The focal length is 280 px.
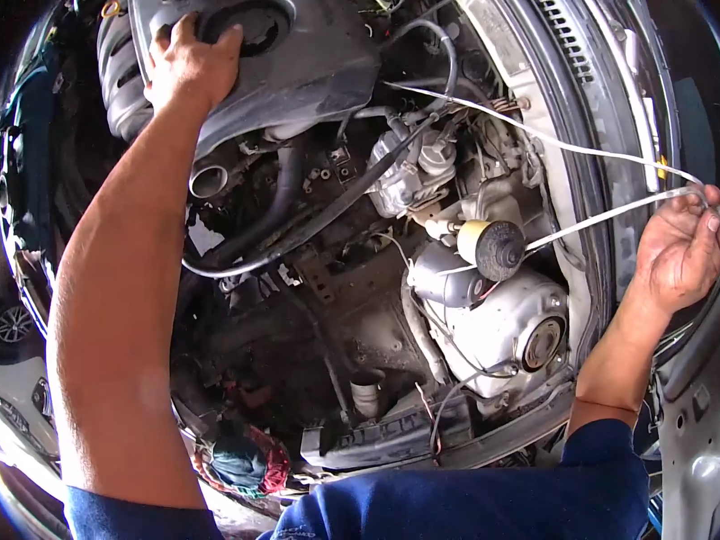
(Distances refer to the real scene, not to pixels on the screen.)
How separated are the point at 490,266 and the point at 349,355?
349 millimetres

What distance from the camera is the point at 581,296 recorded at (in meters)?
0.299

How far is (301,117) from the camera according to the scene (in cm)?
30.7

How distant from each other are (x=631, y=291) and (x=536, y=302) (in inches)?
5.89

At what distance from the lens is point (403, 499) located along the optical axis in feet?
0.770

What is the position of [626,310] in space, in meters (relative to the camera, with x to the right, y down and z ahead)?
(0.271, 0.037, 0.181)

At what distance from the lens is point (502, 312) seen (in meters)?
0.328

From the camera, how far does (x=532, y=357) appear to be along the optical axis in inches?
12.68

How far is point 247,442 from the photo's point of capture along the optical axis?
369mm

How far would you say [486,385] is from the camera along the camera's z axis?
0.342 metres

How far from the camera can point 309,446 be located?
37.5 centimetres

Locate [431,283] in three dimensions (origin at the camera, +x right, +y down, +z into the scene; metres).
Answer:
(0.088, 0.016, 0.335)

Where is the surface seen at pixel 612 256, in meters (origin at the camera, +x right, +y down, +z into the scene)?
(0.252, -0.017, 0.191)

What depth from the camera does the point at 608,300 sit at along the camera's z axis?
0.688 ft
